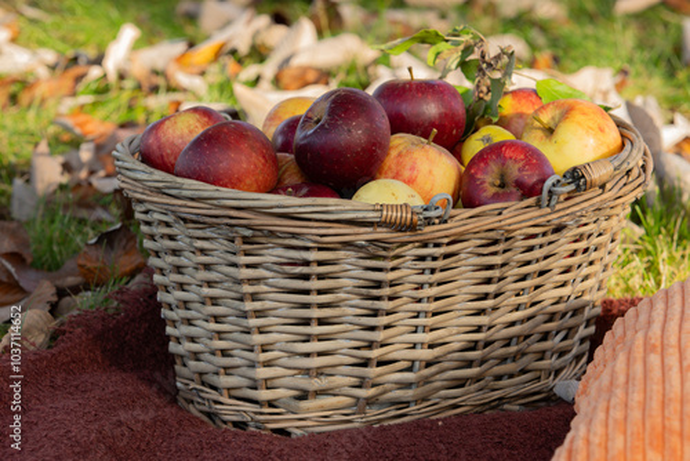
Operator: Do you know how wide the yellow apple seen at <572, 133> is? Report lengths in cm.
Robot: 8.2
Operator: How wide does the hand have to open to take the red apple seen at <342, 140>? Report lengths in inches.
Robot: 3.1
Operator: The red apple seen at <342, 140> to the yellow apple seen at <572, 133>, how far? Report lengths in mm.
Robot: 201
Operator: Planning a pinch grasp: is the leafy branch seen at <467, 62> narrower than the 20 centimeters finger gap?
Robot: Yes
